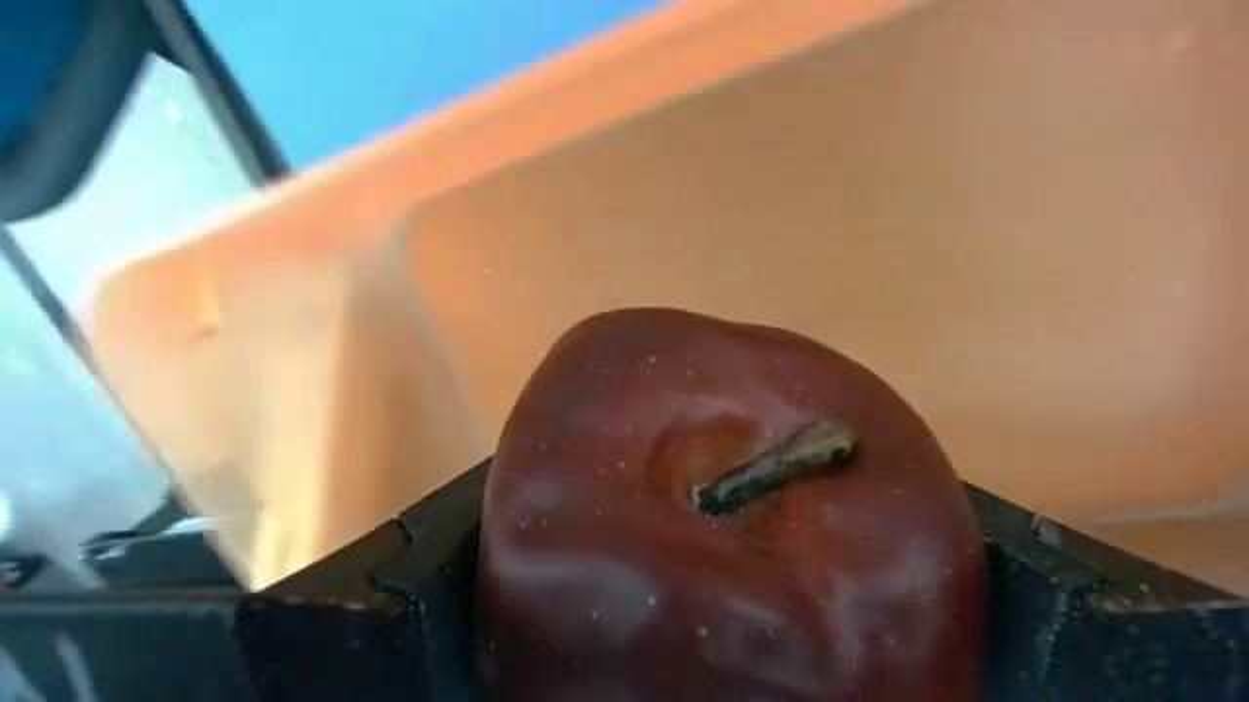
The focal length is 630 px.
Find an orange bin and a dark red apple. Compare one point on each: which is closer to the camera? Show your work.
Orange bin: at (929, 182), depth ≈ 11.5 cm
Dark red apple: at (734, 545), depth ≈ 6.2 cm
Depths: 6.2 < 11.5
Closer: dark red apple
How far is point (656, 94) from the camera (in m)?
0.121
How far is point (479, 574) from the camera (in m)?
0.069
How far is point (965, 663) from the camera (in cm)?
6.3
